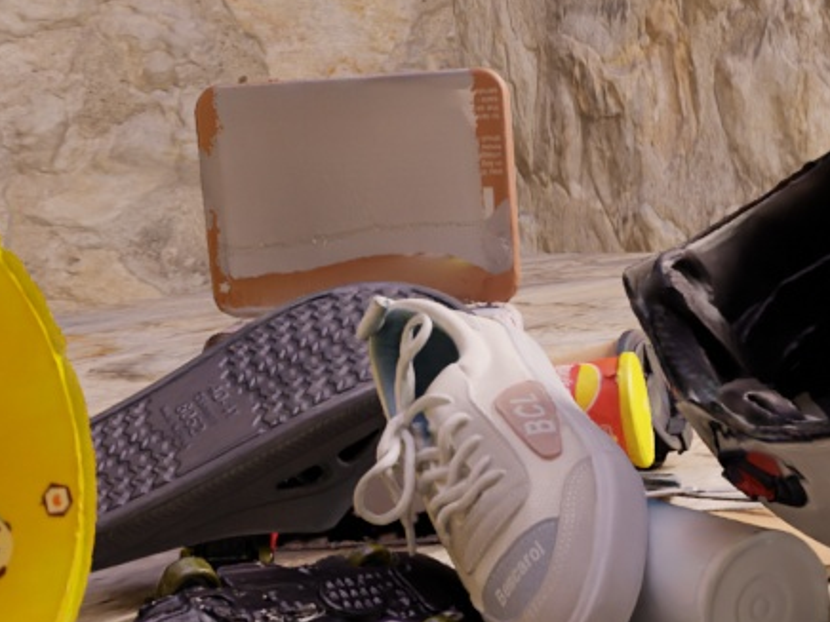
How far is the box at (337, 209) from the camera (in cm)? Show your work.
Edges: (199, 185), (516, 185)
Physical size ≈ 18.0 cm
Size in pixels = 516 − 199 = 317 px
Focal length ≈ 1750 px
Distance from the camera = focal length × physical size / size in pixels = 1750 × 18.0 / 317 = 99.4 cm
